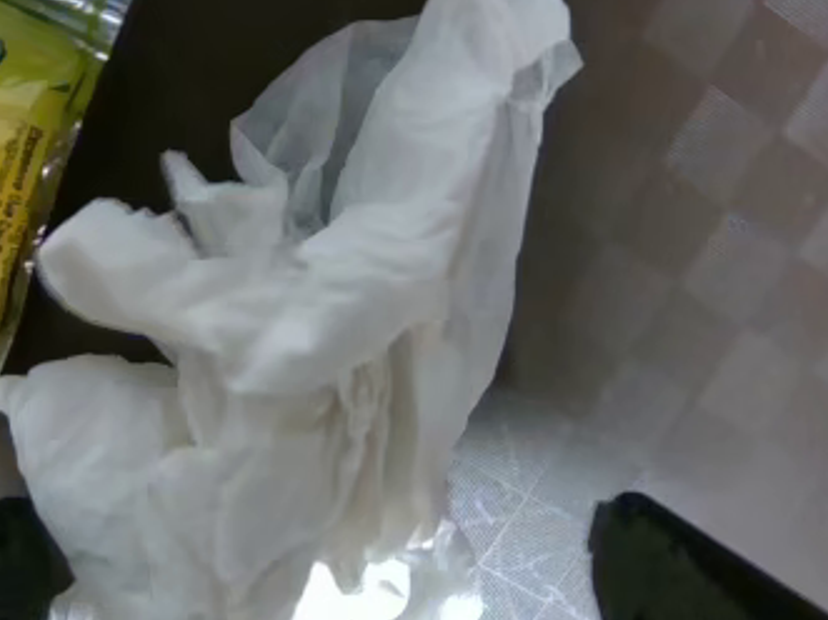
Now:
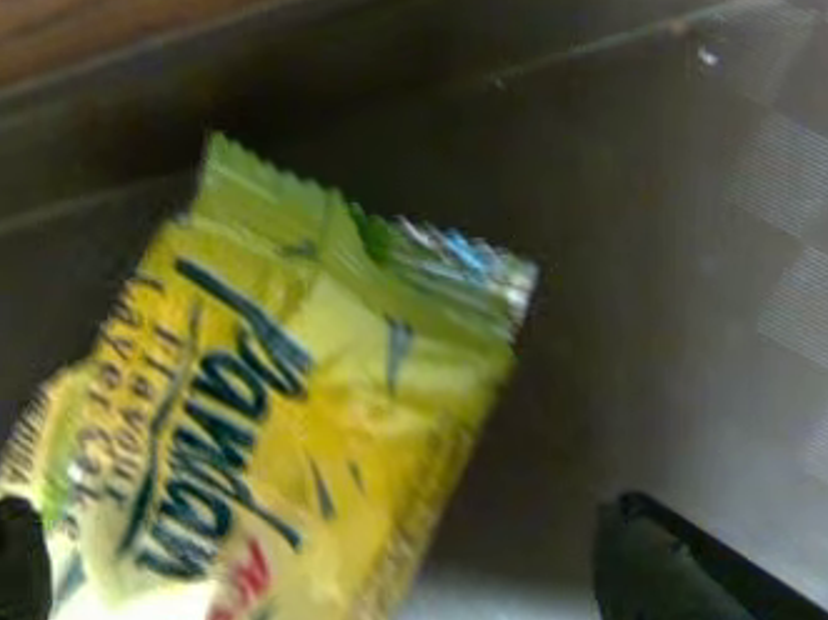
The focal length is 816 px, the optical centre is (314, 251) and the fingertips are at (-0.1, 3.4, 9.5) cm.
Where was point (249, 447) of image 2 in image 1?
out of view
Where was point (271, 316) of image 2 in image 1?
out of view
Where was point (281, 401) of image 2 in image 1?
out of view
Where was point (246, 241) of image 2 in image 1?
out of view
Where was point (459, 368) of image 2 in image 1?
[36, 78]
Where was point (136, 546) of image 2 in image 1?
out of view
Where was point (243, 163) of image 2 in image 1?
out of view
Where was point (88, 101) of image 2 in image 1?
out of view
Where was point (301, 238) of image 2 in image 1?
out of view
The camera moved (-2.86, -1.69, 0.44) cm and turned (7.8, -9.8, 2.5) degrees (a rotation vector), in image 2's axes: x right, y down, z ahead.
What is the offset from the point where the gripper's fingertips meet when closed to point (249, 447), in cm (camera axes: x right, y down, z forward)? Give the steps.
Same point in image 1: out of view, so can't triangulate
Depth ≈ 10.0 cm
Right of the camera = (x - centre x) × depth / focal length = (249 - 314) × 10.0 / 816 = -0.8 cm
Down from the camera = (y - centre y) × depth / focal length = (447 - 251) × 10.0 / 816 = 2.4 cm
From the fingertips = (right, down, depth) - fingertips = (-0.8, 2.4, 10.0) - (-0.1, 3.4, 9.5) = (-0.7, -1.0, 0.5) cm
Would closing now pinch that exact spot? maybe
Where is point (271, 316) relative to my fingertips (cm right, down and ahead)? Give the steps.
Same point in image 1: out of view, so can't triangulate
Depth ≈ 9.7 cm
Right of the camera = (x - centre x) × depth / focal length = (271 - 314) × 9.7 / 816 = -0.5 cm
Down from the camera = (y - centre y) × depth / focal length = (316 - 251) × 9.7 / 816 = 0.8 cm
From the fingertips = (right, down, depth) - fingertips = (-0.5, 0.8, 9.7) - (-0.1, 3.4, 9.5) = (-0.4, -2.6, 0.2) cm
Would closing now pinch that exact spot? no
